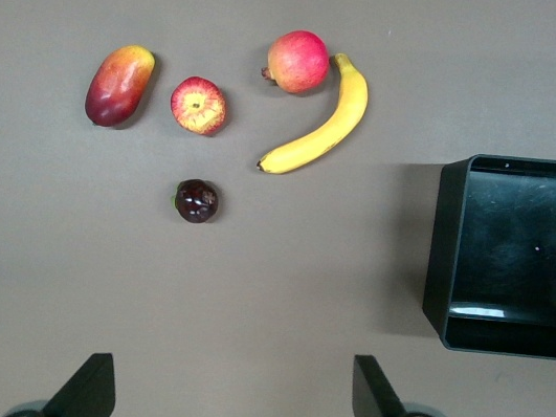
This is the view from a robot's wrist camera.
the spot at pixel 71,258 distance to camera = 60cm.
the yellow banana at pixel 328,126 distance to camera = 55cm.
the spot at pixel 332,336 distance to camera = 61cm.
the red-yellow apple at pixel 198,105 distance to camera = 52cm.
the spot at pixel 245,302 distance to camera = 61cm.
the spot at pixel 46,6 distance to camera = 57cm.
